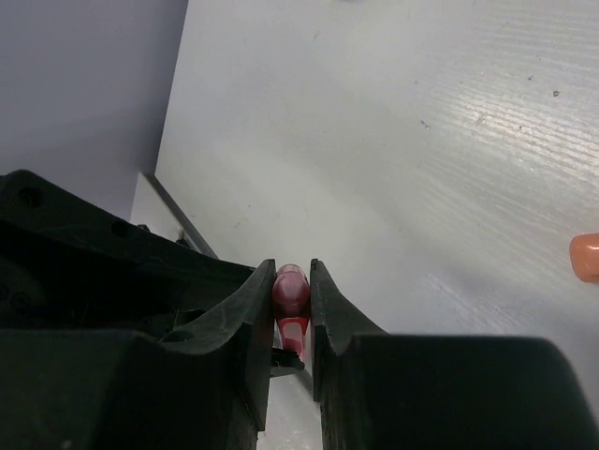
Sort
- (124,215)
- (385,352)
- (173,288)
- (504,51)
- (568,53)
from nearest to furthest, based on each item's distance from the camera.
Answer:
(385,352)
(173,288)
(568,53)
(504,51)
(124,215)

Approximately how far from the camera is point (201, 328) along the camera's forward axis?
3.12 inches

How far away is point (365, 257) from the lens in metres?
0.29

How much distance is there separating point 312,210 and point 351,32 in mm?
150

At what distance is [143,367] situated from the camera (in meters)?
0.04

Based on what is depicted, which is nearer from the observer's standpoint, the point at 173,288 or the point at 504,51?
the point at 173,288

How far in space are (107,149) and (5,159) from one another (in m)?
0.13

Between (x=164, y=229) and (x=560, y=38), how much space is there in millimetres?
527

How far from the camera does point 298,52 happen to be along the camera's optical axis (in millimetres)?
342

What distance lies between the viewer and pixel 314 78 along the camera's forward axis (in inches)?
12.83

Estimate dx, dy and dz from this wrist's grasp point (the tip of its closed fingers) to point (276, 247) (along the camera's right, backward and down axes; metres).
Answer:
(-0.026, -0.222, 0.006)

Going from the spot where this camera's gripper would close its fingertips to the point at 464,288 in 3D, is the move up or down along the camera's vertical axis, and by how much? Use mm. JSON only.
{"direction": "down", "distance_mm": 22}

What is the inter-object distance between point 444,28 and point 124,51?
0.48 metres

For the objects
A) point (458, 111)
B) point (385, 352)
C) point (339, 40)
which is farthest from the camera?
point (339, 40)

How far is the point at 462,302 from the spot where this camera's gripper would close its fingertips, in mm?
136

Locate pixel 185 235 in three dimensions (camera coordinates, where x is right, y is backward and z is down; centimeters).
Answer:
(-17.0, -51.2, 1.9)

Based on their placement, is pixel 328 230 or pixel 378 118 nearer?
pixel 378 118

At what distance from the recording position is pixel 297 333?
0.410 ft

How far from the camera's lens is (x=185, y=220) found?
20.83 inches

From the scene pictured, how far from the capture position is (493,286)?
0.713ft

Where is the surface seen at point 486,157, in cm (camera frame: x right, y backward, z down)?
(10.7, -21.9, -3.9)

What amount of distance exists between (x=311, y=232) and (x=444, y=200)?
0.13 m

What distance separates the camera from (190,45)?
506mm

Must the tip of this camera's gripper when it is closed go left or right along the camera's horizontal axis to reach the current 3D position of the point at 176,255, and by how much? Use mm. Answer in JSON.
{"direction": "left", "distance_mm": 48}

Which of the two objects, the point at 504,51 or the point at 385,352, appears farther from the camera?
the point at 504,51

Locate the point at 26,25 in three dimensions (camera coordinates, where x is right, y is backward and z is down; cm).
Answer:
(-35.6, -46.1, -24.9)

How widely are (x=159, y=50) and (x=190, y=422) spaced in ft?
2.06
